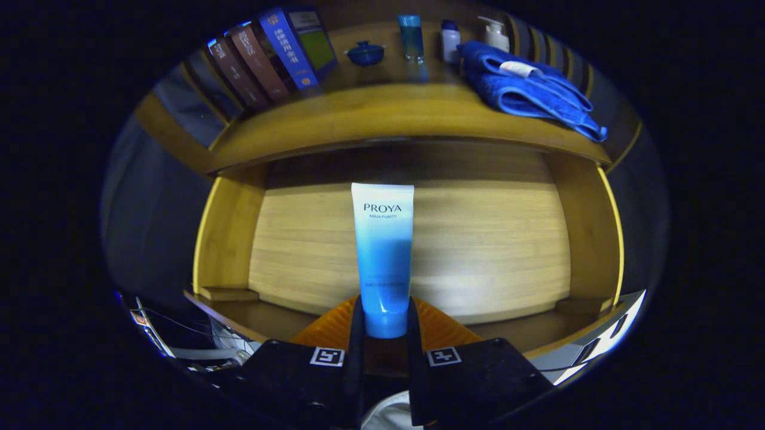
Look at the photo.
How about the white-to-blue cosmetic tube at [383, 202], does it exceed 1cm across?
Yep.
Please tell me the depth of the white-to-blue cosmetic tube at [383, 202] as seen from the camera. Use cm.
About 11.9cm.
